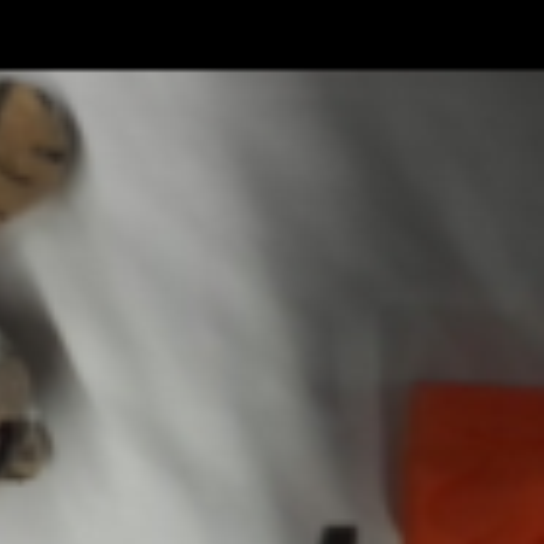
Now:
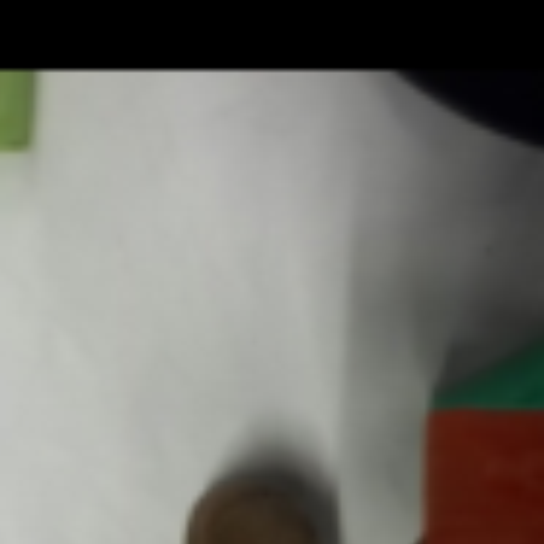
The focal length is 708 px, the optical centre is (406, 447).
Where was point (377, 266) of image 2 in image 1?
out of view
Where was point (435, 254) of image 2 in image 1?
out of view
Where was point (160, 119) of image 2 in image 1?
out of view
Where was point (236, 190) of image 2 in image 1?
out of view
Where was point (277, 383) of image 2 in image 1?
out of view
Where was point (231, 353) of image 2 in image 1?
out of view
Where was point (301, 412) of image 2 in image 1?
out of view
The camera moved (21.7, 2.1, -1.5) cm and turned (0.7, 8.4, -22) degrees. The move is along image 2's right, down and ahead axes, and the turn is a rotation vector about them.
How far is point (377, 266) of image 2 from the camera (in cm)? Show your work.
Match in image 1: out of view, so can't triangulate
Depth ≈ 20.7 cm
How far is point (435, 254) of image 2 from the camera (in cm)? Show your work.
Match in image 1: out of view, so can't triangulate
Depth ≈ 20.6 cm
